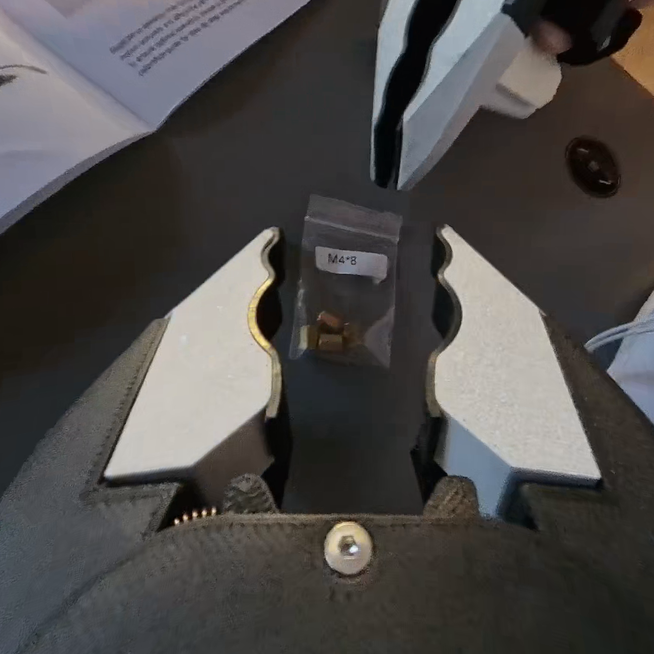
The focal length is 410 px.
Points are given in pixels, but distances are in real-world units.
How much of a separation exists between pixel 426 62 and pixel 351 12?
7.7 cm

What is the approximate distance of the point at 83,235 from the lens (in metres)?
0.142

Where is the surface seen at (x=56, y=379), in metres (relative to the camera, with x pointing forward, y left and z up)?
(0.137, 0.082, -0.014)

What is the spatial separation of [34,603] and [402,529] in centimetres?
4.5

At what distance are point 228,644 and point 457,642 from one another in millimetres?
24

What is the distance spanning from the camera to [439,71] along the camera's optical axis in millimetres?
123

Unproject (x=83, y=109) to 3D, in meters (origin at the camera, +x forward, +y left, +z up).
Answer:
(0.138, 0.084, 0.077)

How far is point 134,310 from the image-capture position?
0.468 ft

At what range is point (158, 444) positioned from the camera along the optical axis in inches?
2.87

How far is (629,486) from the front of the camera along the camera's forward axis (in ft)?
0.200

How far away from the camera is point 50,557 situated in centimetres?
6.2

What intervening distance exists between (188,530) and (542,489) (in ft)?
0.163

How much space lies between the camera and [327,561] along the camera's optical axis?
5.5 centimetres

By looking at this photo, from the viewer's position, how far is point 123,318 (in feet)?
0.465

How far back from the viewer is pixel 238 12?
0.516 feet

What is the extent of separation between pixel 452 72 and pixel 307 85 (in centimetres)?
7.0

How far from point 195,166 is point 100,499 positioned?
0.399 ft

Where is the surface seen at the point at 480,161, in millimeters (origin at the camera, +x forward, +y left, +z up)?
(176, -73, 80)
